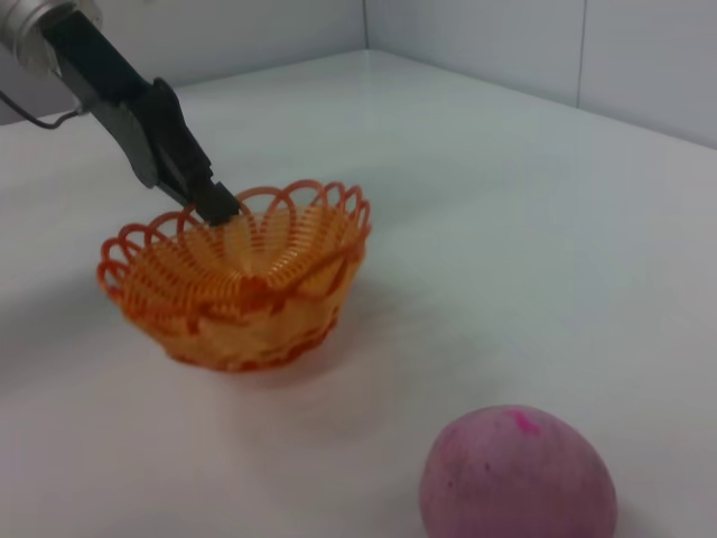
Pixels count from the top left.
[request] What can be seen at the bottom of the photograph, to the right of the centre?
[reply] It is a rounded pink object with a brighter pink mark near its top.
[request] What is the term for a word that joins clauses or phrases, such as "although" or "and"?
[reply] Such a word is called a conjunction.
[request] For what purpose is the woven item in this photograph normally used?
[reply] Holding or carrying small items
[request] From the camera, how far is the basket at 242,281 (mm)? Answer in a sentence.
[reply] Its depth is about 392 millimetres.
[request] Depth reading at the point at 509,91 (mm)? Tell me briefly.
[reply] Close to 730 millimetres.
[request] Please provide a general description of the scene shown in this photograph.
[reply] A woven orange basket is positioned on a plain white surface, with a dark mechanical gripper or arm reaching its rim from the upper left. A rounded pink object is partly visible in the foreground. Pale, plain walls or panels stand in the background.
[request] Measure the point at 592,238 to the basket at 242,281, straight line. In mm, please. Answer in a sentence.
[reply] I'd say 218 millimetres.
